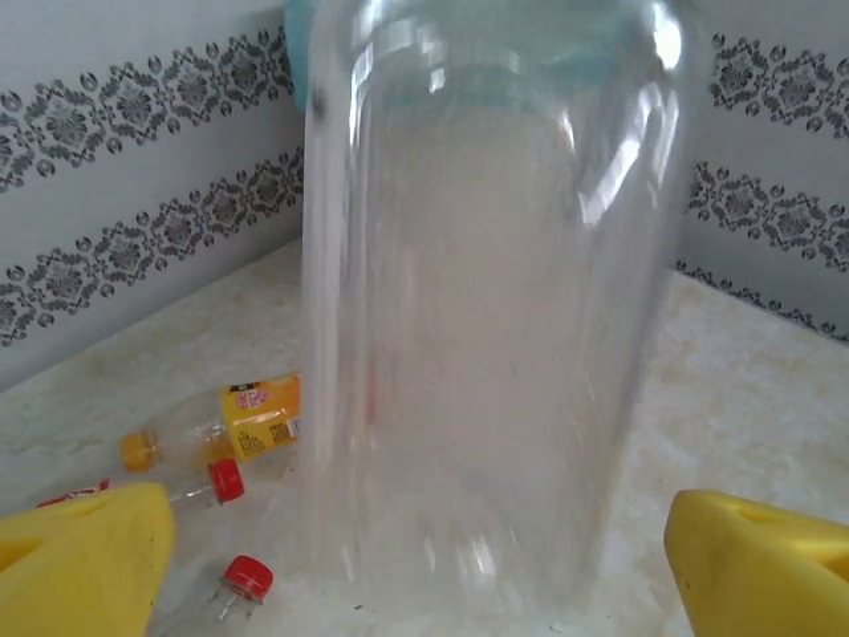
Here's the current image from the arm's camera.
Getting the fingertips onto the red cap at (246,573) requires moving 109 millimetres left, 215 millimetres down and 155 millimetres forward.
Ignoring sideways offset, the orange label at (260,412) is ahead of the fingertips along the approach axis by 261 millimetres.
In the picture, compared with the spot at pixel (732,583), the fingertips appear higher.
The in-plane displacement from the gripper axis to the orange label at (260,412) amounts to 122 millimetres left and 166 millimetres down.
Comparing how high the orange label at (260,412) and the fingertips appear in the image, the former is higher.
